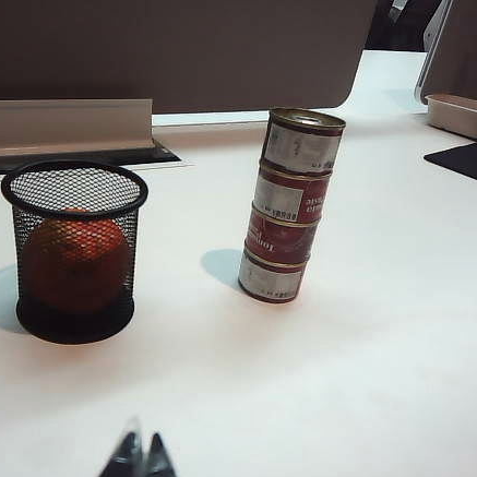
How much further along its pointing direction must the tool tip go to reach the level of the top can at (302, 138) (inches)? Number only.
10.4
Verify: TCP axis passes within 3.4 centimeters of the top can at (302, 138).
No.
